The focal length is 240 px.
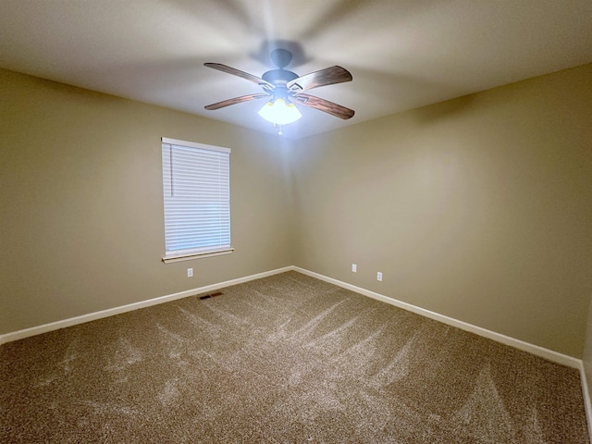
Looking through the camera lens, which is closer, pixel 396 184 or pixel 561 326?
pixel 561 326

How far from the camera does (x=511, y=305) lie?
2.26 metres

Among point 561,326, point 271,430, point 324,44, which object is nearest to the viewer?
point 271,430

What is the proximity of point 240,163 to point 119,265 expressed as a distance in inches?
79.3

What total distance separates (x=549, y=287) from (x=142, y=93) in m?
4.20

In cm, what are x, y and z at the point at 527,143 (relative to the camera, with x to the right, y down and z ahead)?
(199, -67, 210)

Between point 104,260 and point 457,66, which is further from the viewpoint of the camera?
point 104,260

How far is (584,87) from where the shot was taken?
1.85 m

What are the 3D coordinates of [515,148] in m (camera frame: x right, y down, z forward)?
(1.94, -0.65, 2.16)

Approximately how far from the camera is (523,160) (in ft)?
6.98

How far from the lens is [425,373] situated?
1.90 meters

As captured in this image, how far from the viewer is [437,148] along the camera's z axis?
2.64 m

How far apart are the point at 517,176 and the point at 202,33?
108 inches

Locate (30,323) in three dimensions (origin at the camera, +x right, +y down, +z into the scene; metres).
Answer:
(-2.50, 0.96, 2.31)

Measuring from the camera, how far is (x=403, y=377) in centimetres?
185

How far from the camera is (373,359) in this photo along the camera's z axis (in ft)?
6.75

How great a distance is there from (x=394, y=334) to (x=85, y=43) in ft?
11.4

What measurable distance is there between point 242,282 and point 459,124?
3.41 m

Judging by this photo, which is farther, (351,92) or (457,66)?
(351,92)

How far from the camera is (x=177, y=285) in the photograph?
3.20 metres

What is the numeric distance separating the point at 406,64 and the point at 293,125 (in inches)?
70.8

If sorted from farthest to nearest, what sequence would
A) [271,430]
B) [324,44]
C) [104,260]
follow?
[104,260] → [324,44] → [271,430]

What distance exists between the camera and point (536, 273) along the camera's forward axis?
2.12 metres
